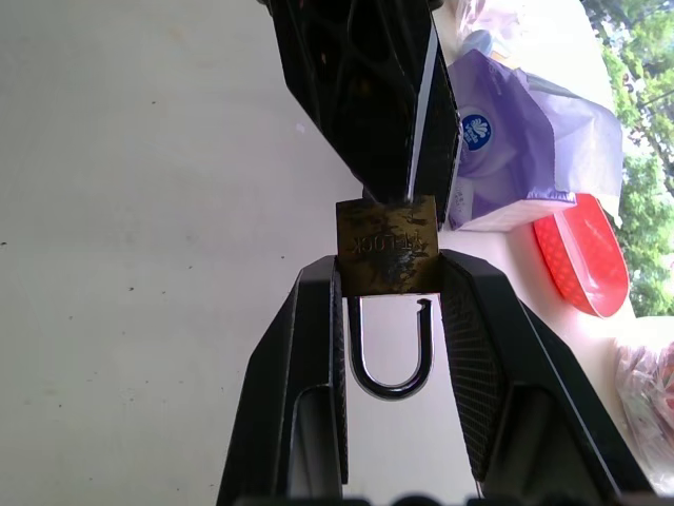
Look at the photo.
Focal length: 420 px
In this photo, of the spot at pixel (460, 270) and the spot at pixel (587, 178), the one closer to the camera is the spot at pixel (460, 270).
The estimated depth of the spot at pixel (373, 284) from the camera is nine centimetres.
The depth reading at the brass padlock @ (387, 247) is ten centimetres.
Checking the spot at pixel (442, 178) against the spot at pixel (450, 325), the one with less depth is the spot at pixel (450, 325).
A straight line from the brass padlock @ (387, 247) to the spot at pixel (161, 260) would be twelve centimetres long.
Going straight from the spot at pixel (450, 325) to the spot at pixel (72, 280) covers fourteen centimetres.
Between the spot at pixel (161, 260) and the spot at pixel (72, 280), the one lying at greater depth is the spot at pixel (161, 260).
